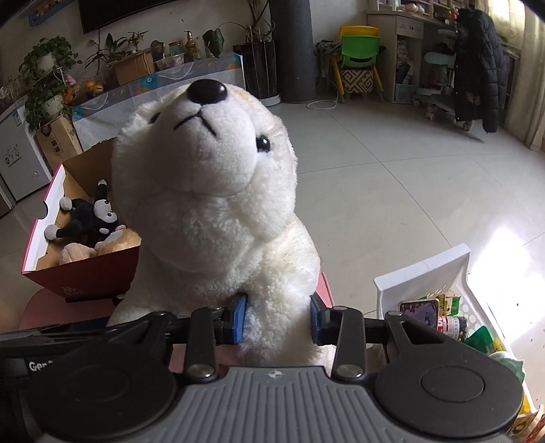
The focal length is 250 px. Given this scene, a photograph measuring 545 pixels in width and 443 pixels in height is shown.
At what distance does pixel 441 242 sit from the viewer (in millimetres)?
648

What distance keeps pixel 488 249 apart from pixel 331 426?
890 millimetres

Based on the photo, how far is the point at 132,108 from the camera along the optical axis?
1283 mm

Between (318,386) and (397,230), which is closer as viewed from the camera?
(318,386)

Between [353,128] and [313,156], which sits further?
[353,128]

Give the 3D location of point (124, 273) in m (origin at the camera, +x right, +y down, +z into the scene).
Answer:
(-0.183, 0.045, 0.270)

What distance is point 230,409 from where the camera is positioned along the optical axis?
44mm

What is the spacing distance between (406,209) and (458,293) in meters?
0.427

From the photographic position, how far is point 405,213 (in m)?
0.747

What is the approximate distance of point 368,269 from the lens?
62.0 centimetres

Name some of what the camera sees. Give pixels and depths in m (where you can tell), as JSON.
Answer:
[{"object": "white bear", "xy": [218, 211]}, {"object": "white plastic basket", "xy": [425, 272], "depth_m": 0.352}]

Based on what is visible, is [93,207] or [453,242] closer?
[93,207]

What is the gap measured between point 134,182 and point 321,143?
3.641ft

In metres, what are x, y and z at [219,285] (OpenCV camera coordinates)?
(-0.026, 0.024, 0.120)

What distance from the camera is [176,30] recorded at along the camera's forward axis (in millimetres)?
1213

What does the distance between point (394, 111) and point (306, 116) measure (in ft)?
2.028

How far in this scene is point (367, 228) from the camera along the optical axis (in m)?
0.718

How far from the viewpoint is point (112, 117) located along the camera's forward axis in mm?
1269
